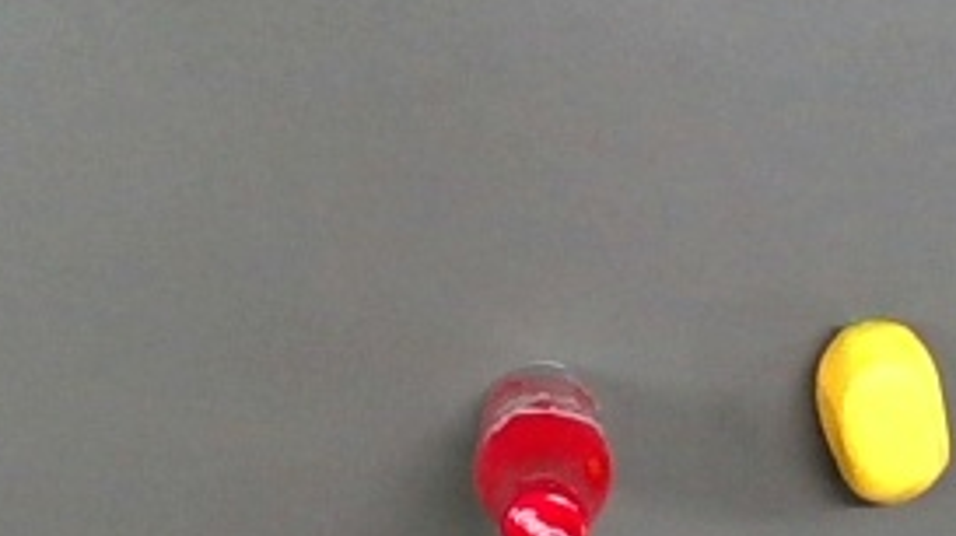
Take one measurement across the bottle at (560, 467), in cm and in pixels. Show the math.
Actual size ≈ 5.1 cm
Edges: (474, 467), (611, 467)
Apparent size = 611 − 474 = 137 px
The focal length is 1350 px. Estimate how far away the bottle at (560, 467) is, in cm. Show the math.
Distance = focal length × actual size ÷ apparent size = 1350 × 5.1 ÷ 137 = 50.3 cm
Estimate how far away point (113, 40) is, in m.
0.58
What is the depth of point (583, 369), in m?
0.61
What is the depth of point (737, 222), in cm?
60.4
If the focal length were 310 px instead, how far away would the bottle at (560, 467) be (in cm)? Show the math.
Distance = focal length × actual size ÷ apparent size = 310 × 5.1 ÷ 137 = 11.5 cm
